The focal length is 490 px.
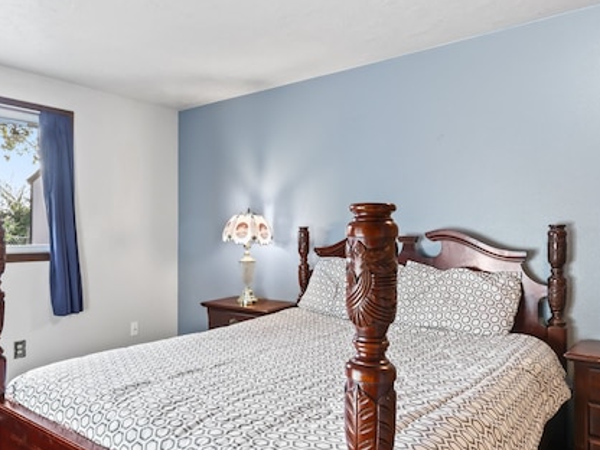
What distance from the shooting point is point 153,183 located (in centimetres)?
425

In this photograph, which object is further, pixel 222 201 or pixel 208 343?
pixel 222 201

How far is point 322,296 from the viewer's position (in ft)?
10.4

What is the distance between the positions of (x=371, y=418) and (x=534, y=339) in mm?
2033

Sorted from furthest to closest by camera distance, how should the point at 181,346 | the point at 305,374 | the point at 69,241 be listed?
the point at 69,241, the point at 181,346, the point at 305,374

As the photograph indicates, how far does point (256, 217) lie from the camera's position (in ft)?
12.0

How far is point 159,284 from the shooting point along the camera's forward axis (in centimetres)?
432

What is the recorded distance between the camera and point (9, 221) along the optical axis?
3278mm

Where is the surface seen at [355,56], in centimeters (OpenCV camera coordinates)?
(35, -109, 329)

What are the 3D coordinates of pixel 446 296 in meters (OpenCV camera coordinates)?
(0.78, 0.39, 2.78)

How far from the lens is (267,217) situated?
3.92m

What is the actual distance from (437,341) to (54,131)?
9.54 ft

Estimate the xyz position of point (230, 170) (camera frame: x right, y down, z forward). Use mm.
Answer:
(-598, -455, 4132)

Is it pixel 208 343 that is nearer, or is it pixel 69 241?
pixel 208 343

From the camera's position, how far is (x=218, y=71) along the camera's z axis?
11.3 ft

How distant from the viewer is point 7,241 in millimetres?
3227

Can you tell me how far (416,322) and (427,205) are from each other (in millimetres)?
804

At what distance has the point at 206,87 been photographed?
3.81m

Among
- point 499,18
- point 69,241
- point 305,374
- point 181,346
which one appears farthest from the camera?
point 69,241

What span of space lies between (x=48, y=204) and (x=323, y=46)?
7.14 ft

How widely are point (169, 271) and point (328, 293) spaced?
1.87m

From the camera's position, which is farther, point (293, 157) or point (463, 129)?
point (293, 157)

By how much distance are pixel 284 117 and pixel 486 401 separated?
106 inches
